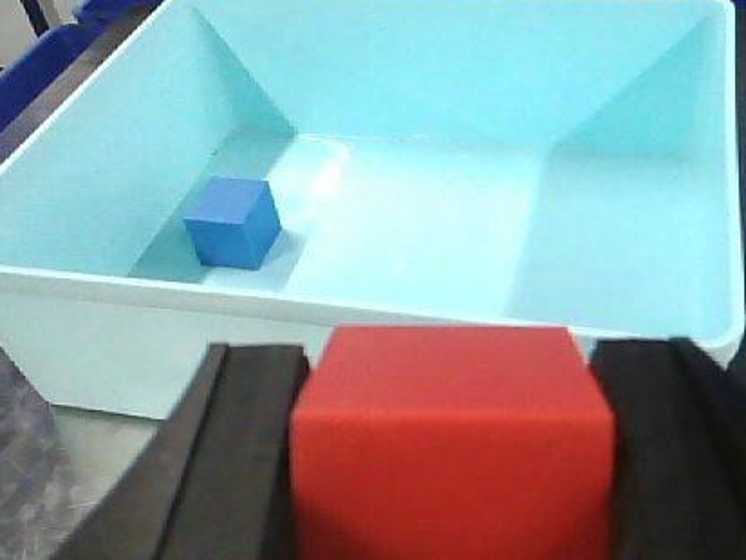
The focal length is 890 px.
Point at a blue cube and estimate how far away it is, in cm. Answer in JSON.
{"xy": [233, 224], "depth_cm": 46.1}
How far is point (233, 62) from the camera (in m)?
0.549
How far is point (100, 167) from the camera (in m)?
0.460
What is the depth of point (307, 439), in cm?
9.1
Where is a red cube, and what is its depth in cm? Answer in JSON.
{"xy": [452, 468], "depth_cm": 9.3}
